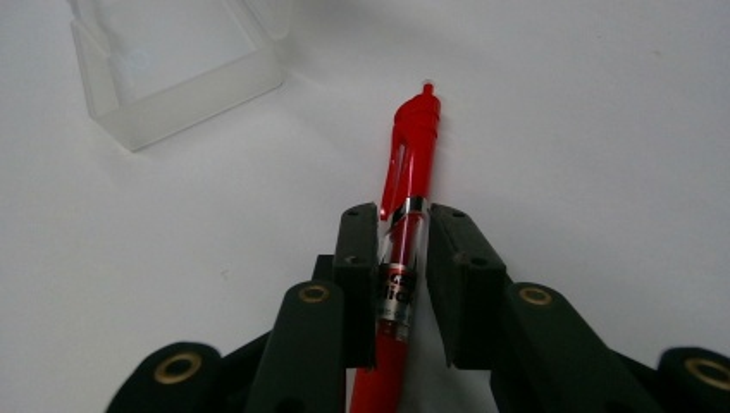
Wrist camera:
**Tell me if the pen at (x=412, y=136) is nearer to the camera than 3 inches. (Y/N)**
N

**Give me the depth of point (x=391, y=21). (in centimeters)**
Roughly 17.6 centimeters from the viewpoint.

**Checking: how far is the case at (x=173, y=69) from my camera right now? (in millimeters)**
Depth: 174 millimeters.

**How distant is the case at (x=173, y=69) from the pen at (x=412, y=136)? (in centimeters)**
They're about 12.8 centimeters apart.

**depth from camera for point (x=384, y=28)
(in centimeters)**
Estimated at 17.4 centimeters.

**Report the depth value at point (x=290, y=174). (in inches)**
Estimated at 5.3 inches.

